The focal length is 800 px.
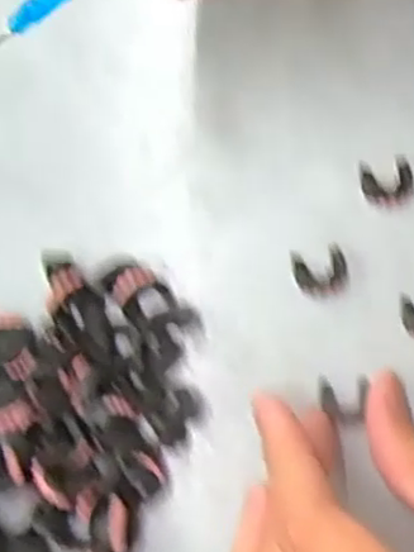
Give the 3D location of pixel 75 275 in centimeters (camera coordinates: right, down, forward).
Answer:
(-4.1, 0.0, 25.1)

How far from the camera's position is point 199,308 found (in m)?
0.252

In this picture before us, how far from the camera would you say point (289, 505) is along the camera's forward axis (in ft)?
0.647

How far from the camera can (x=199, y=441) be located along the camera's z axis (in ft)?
0.800

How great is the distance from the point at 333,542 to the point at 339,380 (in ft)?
0.203

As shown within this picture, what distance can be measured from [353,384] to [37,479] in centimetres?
9.6

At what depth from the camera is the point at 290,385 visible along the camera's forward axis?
0.243 m

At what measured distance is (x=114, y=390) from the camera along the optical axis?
24.1cm

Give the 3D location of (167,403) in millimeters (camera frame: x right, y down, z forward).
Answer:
(-12, 38, 242)

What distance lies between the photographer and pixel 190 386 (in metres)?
0.249

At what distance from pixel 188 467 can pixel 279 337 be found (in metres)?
0.048

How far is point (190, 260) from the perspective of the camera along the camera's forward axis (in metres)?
0.254

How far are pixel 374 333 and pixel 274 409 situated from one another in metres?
0.042

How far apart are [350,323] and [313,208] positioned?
37 millimetres

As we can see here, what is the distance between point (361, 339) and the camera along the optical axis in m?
0.240

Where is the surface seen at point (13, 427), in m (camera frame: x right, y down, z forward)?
(-0.057, 0.045, 0.244)

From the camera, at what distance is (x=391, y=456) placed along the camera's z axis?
21.9 cm

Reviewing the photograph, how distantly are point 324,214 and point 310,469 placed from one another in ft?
0.267
